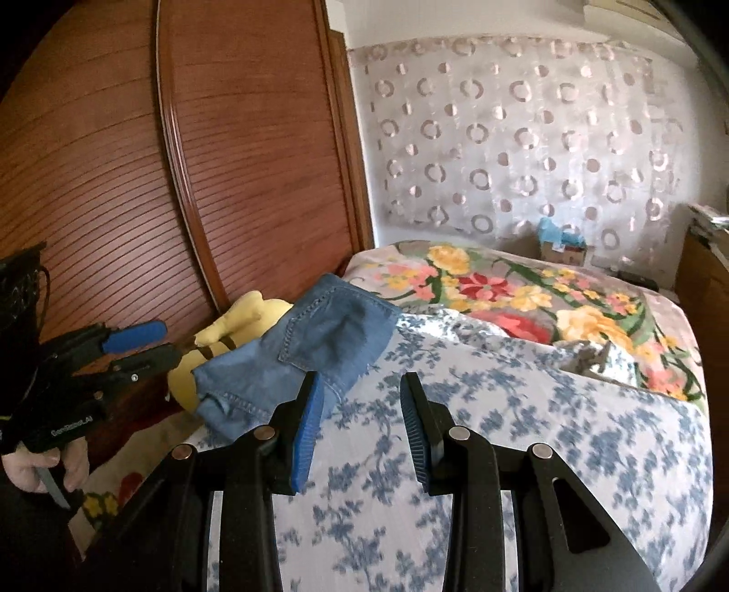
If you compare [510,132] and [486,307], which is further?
[510,132]

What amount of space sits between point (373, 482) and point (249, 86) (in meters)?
1.014

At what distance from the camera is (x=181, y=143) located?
0.531 meters

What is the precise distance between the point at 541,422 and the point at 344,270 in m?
1.076

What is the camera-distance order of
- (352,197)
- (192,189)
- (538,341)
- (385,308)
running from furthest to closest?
(352,197) → (538,341) → (192,189) → (385,308)

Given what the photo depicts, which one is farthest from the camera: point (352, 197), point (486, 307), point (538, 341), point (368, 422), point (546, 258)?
point (546, 258)

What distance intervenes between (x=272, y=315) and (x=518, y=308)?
0.797m

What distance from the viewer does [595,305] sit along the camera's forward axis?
83.3cm

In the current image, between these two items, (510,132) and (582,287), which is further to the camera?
(510,132)

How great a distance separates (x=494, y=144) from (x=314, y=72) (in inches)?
49.01

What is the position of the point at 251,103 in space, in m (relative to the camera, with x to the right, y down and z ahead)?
(-0.336, -0.644, 0.664)

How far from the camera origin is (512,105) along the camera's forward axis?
1.258 metres

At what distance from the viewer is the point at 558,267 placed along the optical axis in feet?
3.625

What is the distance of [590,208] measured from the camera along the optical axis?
131.9cm

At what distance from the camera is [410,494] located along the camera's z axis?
0.251 m

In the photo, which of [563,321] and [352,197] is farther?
[352,197]

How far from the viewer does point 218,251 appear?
73.8 cm

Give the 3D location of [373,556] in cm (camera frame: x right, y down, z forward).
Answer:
(1.2, 22.7, 19.8)

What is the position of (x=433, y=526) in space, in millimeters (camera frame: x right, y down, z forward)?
(70, 206, 217)

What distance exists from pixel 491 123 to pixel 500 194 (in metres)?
0.493

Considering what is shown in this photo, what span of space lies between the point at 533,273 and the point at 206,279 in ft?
4.030

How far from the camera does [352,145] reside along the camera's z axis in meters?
1.109

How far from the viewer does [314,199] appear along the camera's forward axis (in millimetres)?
1022
